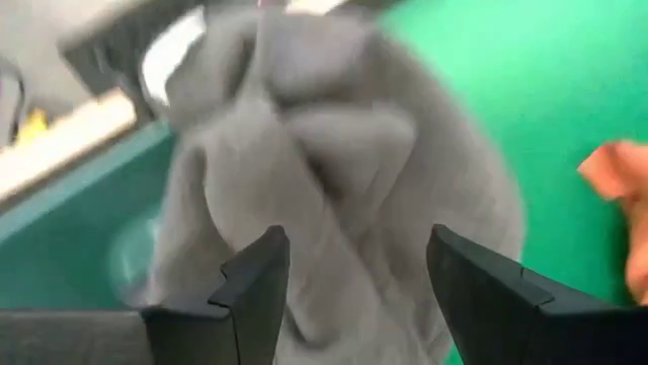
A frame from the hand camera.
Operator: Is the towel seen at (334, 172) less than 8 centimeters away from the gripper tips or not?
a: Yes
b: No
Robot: a: Yes
